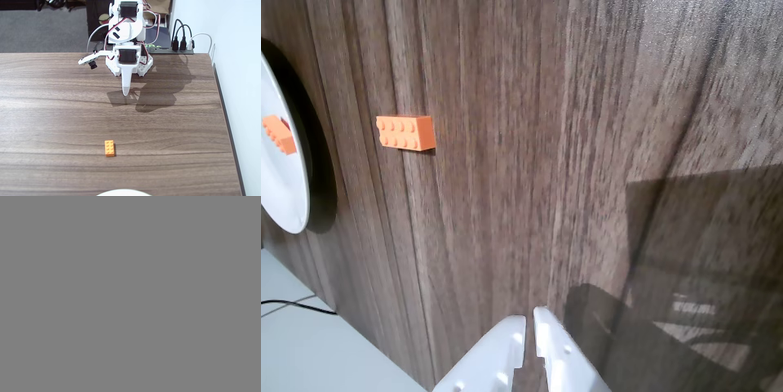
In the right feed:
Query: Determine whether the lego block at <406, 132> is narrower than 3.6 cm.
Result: Yes
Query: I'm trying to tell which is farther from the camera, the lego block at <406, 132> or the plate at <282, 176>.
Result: The plate, by depth.
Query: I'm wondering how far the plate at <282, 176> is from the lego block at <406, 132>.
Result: approx 25.2 cm
